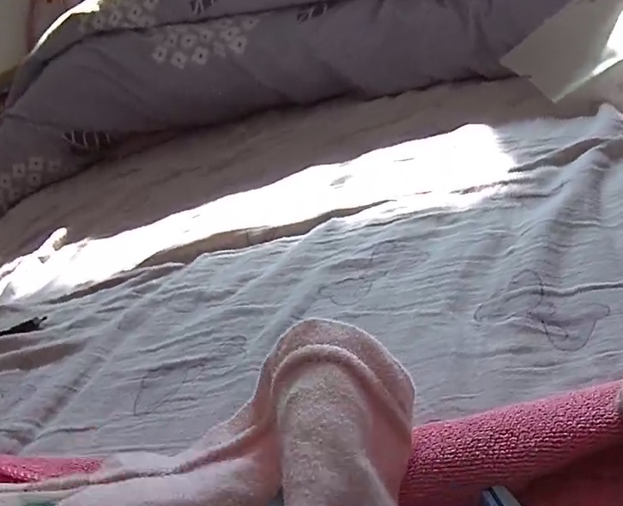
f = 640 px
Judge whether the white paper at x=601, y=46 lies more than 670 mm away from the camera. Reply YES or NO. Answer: NO
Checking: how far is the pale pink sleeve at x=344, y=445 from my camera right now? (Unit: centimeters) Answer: It's roughly 12.8 cm from the lens.
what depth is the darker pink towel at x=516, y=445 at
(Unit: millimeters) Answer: Close to 153 mm.
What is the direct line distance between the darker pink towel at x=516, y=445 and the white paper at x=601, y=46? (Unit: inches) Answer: That's roughly 17.2 in.
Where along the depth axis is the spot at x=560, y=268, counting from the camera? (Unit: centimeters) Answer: I'd say 26.3 cm.
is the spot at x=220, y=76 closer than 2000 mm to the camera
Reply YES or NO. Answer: YES
